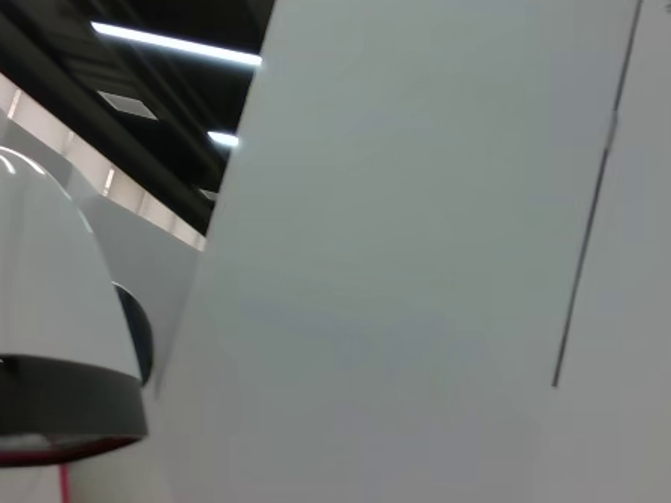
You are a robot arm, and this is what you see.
What depth does the camera see the point at x=228, y=394 at?
=> 92.3 cm
What depth does the camera see the point at x=190, y=385 at?
=> 93.2 cm
What depth does the camera see the point at x=134, y=11 at?
=> 478.5 cm
What depth does the camera see the point at x=517, y=129 at?
=> 92.5 cm
